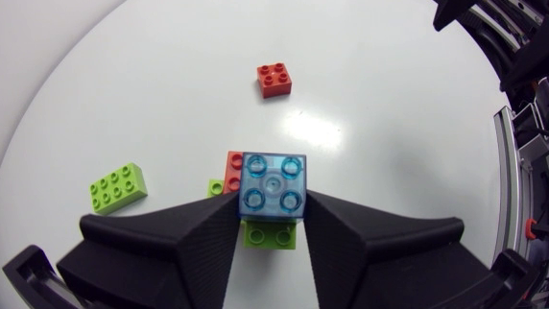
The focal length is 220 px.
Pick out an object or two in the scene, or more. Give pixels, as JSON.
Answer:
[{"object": "clear blue brick", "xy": [273, 184]}]

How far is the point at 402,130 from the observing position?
0.734 feet

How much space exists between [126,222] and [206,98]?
0.211 metres

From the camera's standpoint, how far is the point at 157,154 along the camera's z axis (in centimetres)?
20.4

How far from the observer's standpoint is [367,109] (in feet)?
0.764

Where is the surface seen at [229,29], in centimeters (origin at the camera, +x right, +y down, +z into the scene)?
(-6.7, -18.7, 28.4)

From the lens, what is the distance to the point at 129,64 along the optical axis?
25.6cm

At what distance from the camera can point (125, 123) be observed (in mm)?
218

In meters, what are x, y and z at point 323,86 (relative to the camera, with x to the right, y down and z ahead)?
(0.058, -0.079, 0.243)

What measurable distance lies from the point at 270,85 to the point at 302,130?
0.057m

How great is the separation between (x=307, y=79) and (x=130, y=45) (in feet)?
0.984

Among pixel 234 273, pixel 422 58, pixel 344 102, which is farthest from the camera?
pixel 422 58

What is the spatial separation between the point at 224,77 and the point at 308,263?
0.220 meters

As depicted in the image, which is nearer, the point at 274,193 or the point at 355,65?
the point at 274,193

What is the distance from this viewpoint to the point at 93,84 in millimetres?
242

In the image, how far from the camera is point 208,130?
0.712 feet

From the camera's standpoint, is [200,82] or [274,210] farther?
[200,82]

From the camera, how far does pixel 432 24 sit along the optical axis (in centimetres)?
34.0
